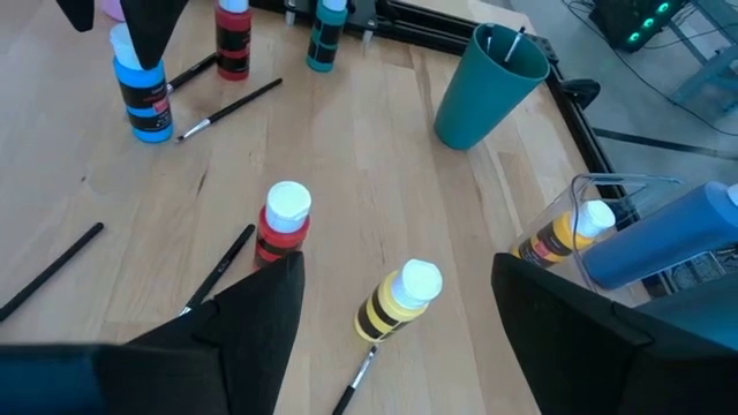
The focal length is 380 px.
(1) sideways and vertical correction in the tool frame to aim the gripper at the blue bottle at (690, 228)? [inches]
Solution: Go 10.4 in to the right and 2.9 in down.
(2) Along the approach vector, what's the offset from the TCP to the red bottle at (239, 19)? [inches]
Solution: It's 11.7 in.
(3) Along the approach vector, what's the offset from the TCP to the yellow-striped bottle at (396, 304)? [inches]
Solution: It's 4.2 in.
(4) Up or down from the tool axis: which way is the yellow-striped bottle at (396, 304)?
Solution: It's down in the gripper's frame.
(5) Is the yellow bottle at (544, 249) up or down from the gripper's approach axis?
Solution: You'd move down.
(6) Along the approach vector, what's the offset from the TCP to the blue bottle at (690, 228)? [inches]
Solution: It's 7.6 in.
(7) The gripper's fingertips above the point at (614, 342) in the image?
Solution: Yes.
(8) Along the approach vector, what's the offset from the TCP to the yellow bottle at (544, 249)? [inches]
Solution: It's 8.4 in.
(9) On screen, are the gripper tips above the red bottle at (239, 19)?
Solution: No.
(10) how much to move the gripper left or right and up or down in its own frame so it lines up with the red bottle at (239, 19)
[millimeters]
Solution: The in-plane displacement from the gripper axis to the red bottle at (239, 19) amounts to 133 mm to the left and 96 mm up.
